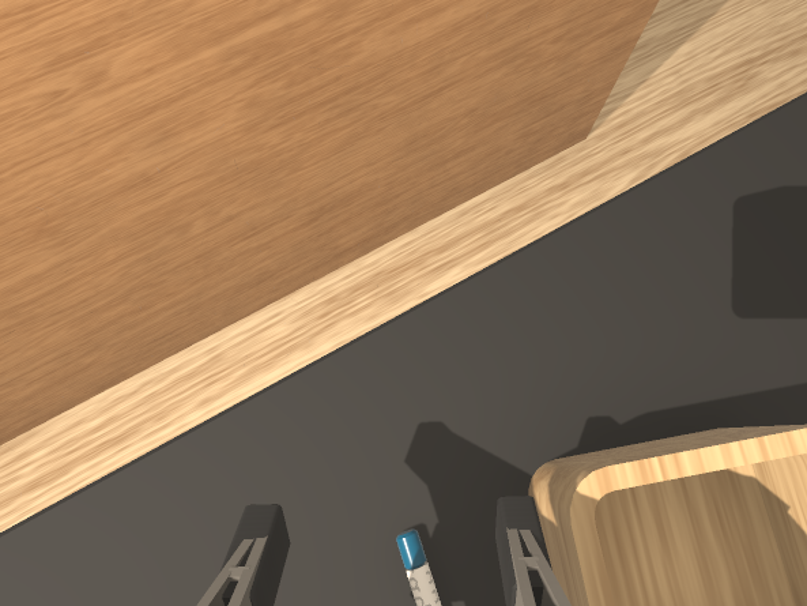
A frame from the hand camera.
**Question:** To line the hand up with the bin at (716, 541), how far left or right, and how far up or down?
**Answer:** Shift it 11.2 centimetres right and 5.3 centimetres down.

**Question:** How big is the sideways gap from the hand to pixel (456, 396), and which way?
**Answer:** It comes to 2.1 centimetres right.

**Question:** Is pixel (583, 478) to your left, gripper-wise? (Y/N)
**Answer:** N

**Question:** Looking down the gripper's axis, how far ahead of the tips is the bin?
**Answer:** 3.2 centimetres forward.

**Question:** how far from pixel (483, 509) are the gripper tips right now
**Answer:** 6.9 centimetres from the fingertips.

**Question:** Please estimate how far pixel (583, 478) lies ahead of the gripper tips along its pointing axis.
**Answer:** Something like 1.2 centimetres.

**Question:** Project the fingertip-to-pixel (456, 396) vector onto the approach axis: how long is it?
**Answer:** Roughly 7.0 centimetres ahead of the tips.

